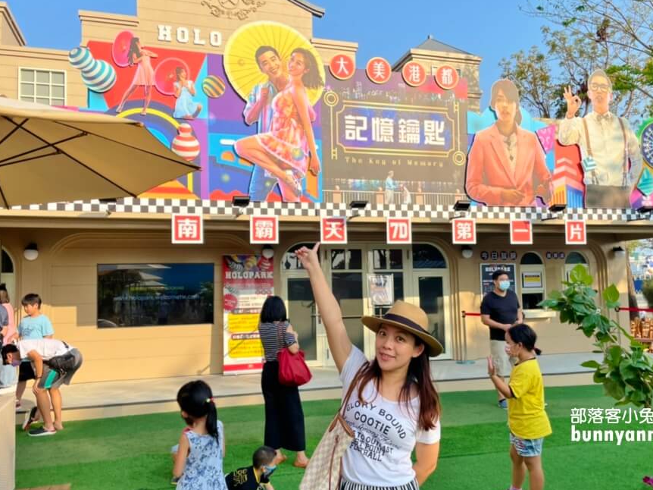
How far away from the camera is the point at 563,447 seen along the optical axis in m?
4.35

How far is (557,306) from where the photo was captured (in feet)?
6.62

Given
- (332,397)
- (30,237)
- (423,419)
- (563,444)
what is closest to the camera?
(423,419)

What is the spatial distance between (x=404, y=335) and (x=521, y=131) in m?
8.33

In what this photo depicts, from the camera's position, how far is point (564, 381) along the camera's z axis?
288 inches

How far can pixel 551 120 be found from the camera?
926cm

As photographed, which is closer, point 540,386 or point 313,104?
point 540,386

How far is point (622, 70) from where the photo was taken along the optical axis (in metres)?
12.8

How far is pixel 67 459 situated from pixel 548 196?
27.2 ft

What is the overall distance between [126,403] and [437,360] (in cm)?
575

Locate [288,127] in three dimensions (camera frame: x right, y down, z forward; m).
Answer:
(-0.61, -1.87, 8.08)

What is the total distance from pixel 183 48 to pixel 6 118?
7633 mm

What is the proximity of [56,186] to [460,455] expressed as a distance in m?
3.76

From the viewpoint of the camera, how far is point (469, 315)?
9106 mm

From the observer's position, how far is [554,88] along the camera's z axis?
676 inches

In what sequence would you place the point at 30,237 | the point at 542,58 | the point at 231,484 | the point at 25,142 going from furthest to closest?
the point at 542,58
the point at 30,237
the point at 231,484
the point at 25,142

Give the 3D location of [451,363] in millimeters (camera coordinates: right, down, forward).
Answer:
(2338, 2210, 9240)

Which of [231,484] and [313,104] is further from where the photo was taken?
[313,104]

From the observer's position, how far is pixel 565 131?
924cm

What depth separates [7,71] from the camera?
825 cm

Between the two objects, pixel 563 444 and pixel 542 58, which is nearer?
pixel 563 444

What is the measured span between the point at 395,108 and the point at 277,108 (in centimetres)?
208

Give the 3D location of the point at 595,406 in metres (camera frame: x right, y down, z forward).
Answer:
(3.25, 1.95, 5.94)
